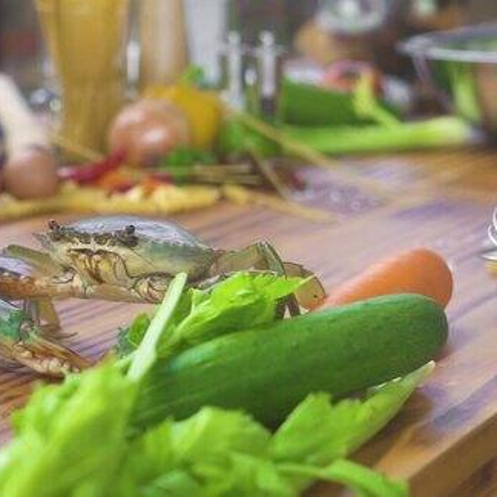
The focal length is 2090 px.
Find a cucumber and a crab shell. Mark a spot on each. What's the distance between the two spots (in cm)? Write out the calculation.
Cucumber: at (296, 359), depth ~ 103.9 cm
Crab shell: at (131, 244), depth ~ 110.2 cm
Offset across the image ~ 9.8 cm
Depth offset = 110.2 - 103.9 = 6.3 cm
Distance = sqrt(offset across the image**2 + depth offset**2) = sqrt(9.8**2 + 6.3**2) = 11.7 cm
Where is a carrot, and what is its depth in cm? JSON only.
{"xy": [399, 279], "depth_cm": 119.4}
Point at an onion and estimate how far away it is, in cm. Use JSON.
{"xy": [148, 131], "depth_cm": 159.8}
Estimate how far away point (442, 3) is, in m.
1.94
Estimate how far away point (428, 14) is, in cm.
194.2
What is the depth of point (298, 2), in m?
2.03
